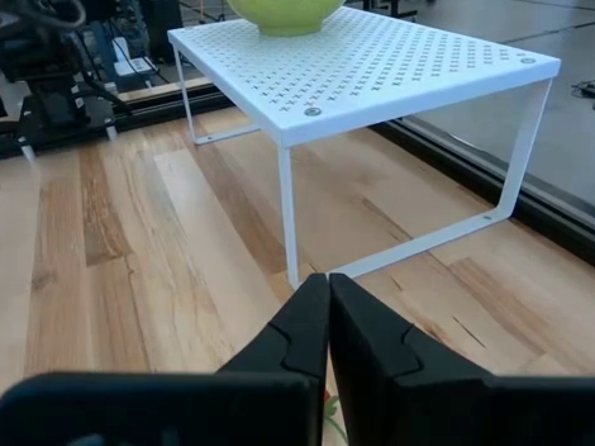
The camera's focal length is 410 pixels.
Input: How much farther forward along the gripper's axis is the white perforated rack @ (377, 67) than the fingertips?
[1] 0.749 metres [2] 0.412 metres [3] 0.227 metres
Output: [3] 0.227 metres
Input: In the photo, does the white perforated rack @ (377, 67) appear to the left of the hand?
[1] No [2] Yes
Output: [1] No
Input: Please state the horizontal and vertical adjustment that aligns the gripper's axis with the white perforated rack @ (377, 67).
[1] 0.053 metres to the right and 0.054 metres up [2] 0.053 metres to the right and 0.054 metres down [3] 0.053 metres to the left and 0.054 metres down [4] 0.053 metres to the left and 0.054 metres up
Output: [1] 0.053 metres to the right and 0.054 metres up
